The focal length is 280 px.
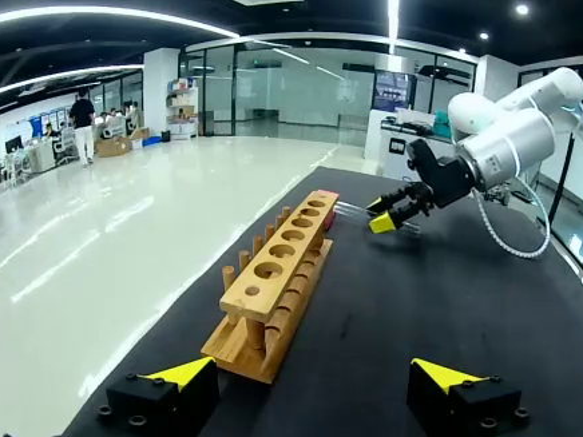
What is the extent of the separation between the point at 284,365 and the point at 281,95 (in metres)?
6.26

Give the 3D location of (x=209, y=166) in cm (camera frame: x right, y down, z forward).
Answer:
(-127.1, -82.4, 418.6)

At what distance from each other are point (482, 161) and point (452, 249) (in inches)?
6.57

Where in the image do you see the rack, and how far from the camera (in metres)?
(277, 279), 0.208 metres

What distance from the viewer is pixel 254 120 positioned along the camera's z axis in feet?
20.05

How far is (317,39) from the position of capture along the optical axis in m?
5.12

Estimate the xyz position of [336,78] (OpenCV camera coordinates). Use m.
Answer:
(0.849, -3.008, 5.401)

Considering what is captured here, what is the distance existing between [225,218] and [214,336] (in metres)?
2.43

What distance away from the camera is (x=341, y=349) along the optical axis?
24.5 cm

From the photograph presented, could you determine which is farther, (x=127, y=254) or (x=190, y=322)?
(x=127, y=254)

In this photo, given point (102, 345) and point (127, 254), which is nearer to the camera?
point (102, 345)

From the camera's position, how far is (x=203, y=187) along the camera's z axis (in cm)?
336.8

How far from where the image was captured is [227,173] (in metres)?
3.86

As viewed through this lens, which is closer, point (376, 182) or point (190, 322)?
point (190, 322)

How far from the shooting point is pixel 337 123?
5715mm

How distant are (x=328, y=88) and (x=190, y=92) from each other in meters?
3.09

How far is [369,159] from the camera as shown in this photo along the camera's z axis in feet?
13.68

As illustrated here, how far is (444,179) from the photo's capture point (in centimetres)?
39.5
